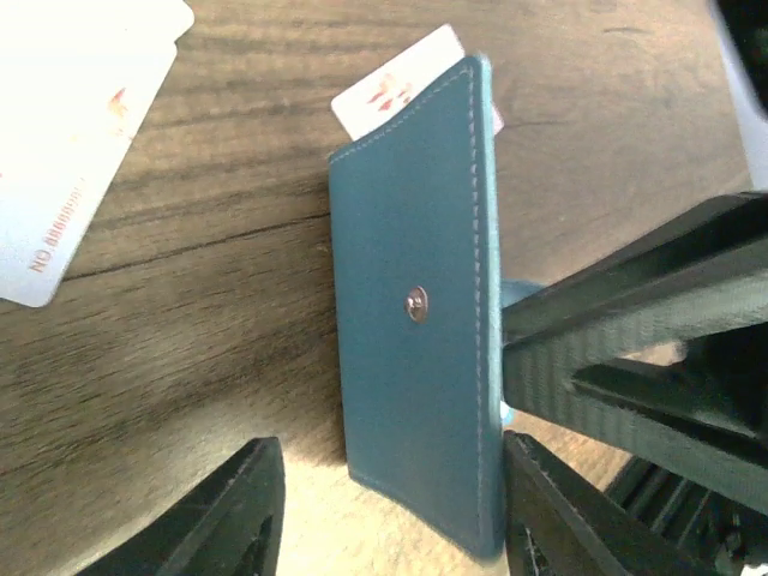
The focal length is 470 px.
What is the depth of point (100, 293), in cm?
12.1
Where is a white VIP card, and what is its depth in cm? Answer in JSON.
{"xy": [372, 102], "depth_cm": 18.3}
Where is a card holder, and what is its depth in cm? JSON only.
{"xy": [414, 221], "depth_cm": 11.6}
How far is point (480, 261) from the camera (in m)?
0.10
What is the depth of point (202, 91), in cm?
14.4
